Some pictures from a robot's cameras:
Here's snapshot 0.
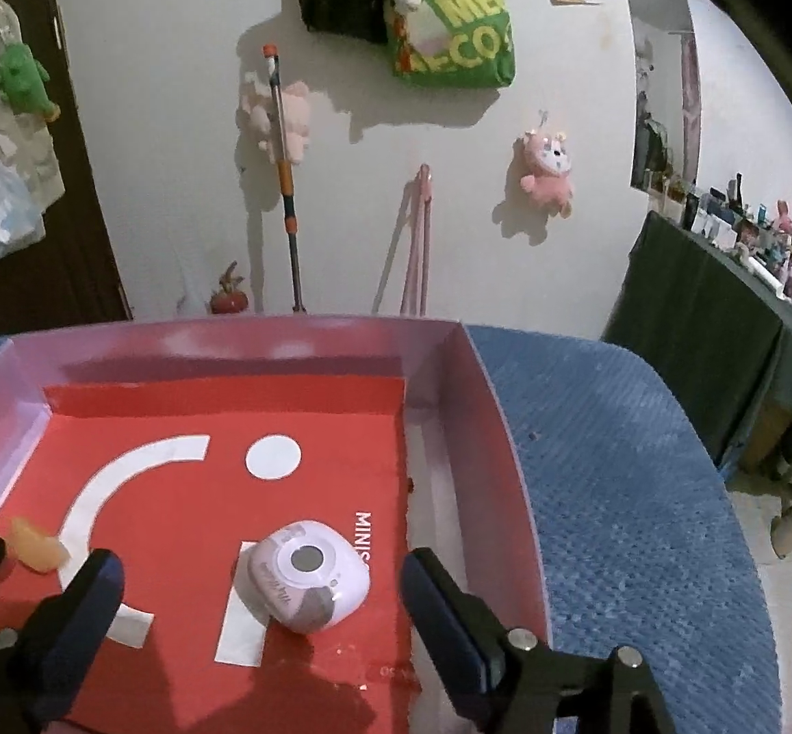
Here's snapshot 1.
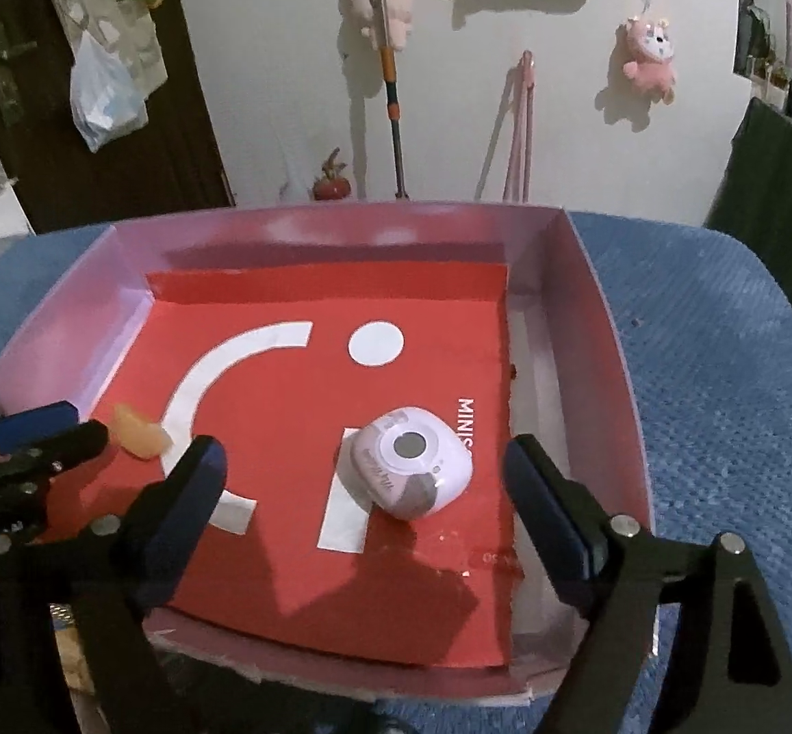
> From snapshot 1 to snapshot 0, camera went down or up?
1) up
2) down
1
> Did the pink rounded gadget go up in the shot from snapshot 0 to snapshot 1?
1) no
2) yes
2
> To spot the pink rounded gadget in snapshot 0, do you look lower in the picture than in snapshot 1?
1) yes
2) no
1
